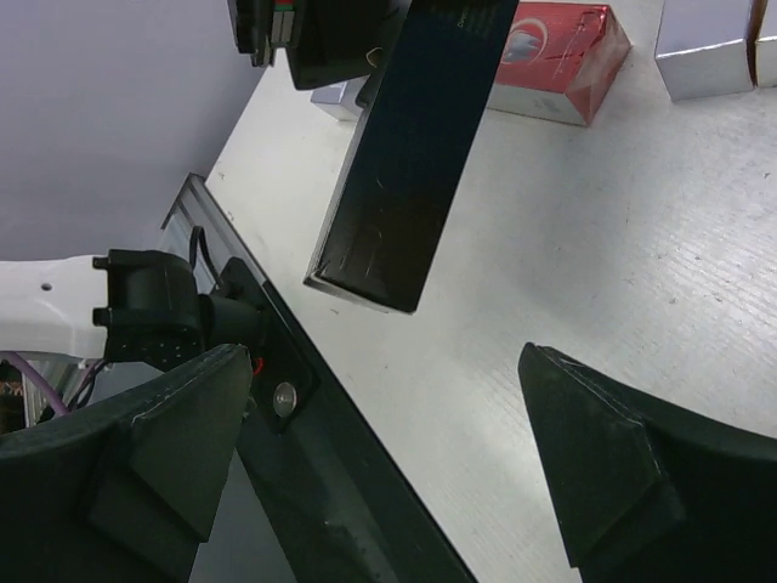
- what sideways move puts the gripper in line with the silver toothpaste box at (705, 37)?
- right by 15.2 cm
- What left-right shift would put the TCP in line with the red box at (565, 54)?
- right by 10.5 cm
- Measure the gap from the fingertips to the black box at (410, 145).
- 7.8 cm
